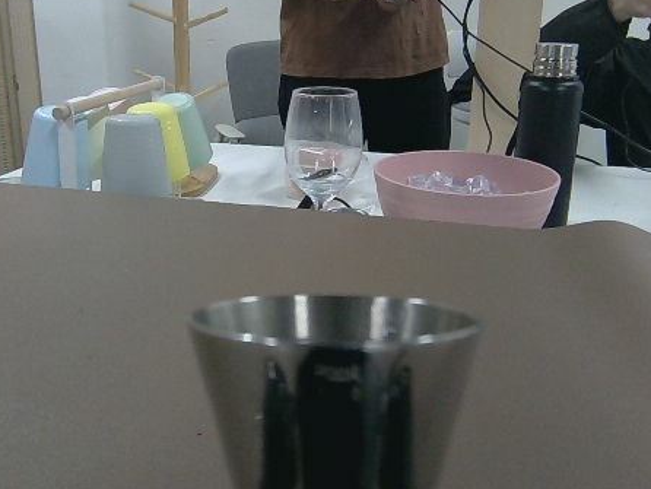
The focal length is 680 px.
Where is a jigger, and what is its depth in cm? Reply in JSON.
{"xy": [334, 393], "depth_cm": 15.3}
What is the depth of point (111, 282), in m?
0.45
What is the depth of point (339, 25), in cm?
152.1
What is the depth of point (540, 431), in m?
0.29
